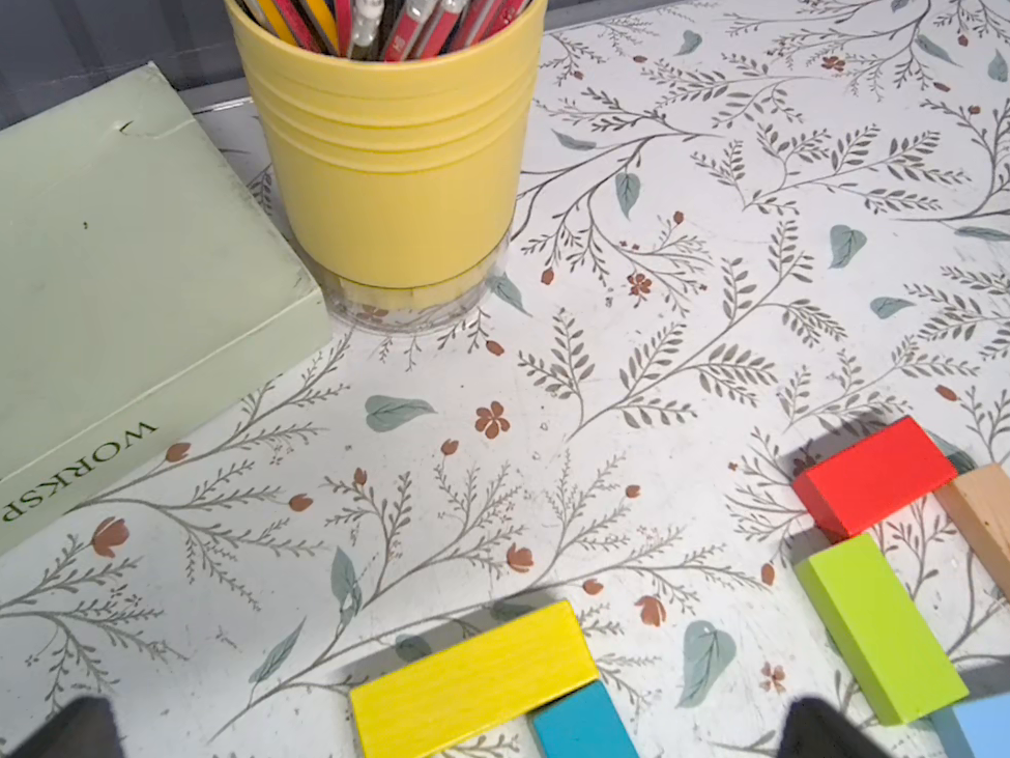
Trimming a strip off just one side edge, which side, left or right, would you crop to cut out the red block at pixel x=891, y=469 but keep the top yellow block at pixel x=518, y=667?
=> Right
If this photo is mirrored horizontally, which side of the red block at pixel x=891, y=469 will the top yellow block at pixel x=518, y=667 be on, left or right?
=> Right
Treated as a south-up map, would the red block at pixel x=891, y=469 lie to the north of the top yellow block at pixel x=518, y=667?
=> No
